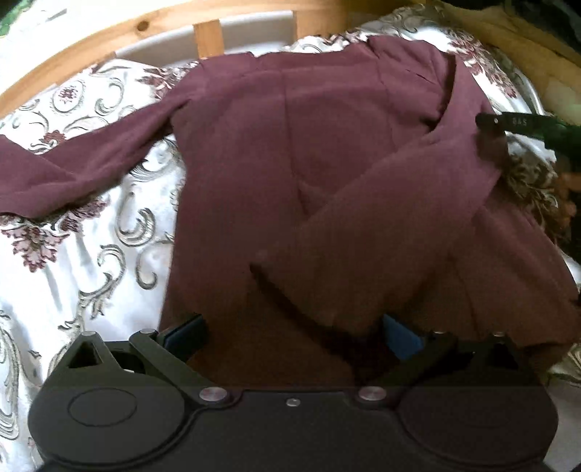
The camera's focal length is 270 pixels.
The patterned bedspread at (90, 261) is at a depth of 19.3 centimetres.
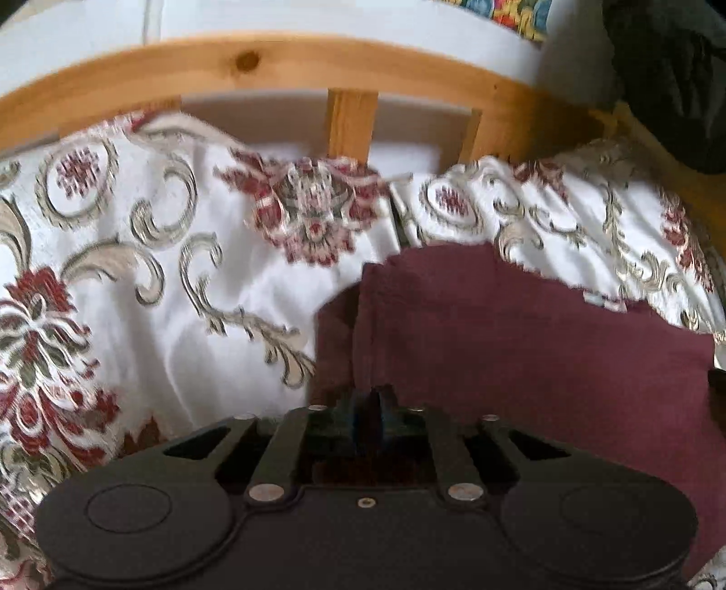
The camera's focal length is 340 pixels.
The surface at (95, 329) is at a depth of 14.0 centimetres.
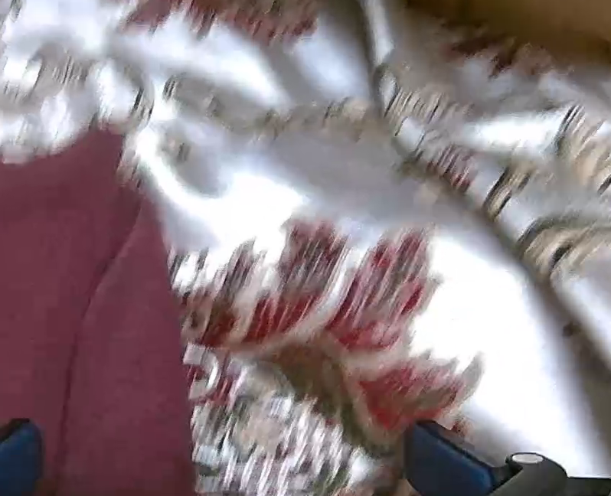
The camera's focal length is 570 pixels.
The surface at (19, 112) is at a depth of 30.7 centimetres.
